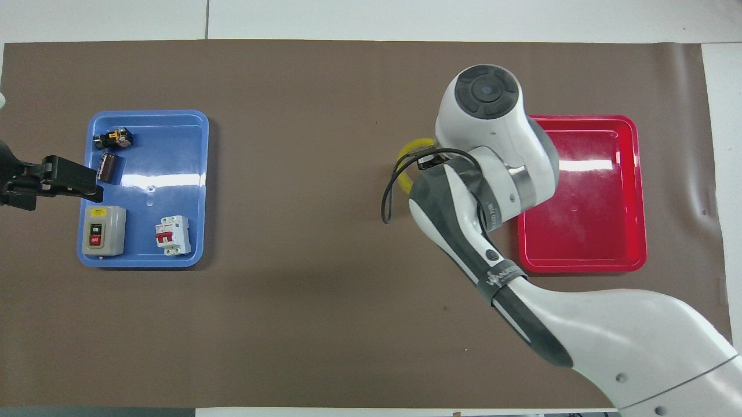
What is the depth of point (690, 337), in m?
0.318
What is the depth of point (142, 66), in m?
0.891
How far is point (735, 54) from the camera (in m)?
0.892
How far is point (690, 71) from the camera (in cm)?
88.7
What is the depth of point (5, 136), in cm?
88.1
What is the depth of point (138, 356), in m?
0.814
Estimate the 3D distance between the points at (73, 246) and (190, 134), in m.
0.337
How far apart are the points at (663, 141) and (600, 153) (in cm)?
14.7
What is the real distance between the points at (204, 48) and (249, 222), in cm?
40.8
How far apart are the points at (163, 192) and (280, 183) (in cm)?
24.9
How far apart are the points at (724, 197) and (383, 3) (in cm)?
86.4
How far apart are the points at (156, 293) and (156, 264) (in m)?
0.067
